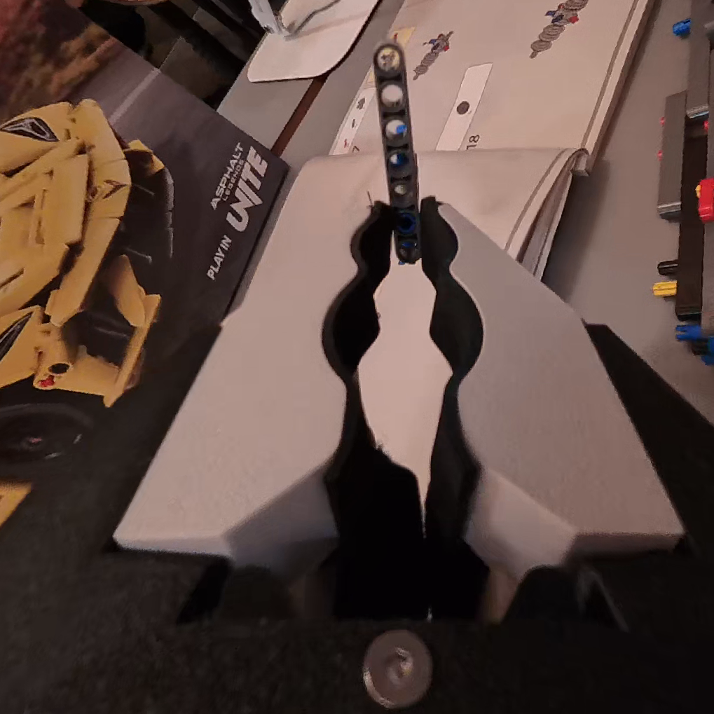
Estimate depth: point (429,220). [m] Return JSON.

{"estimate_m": 0.125}

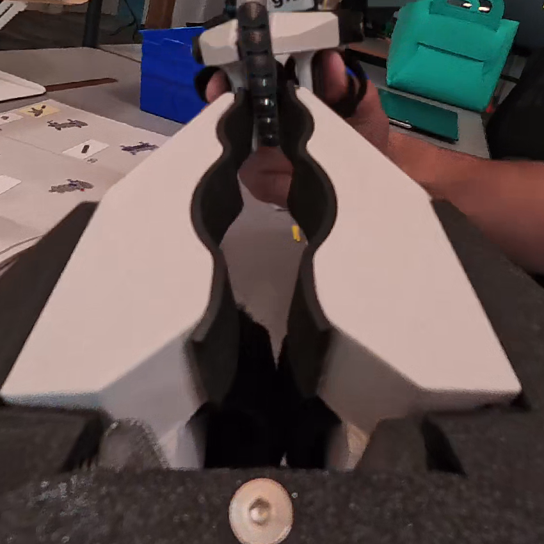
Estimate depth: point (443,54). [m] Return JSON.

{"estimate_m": 1.322}

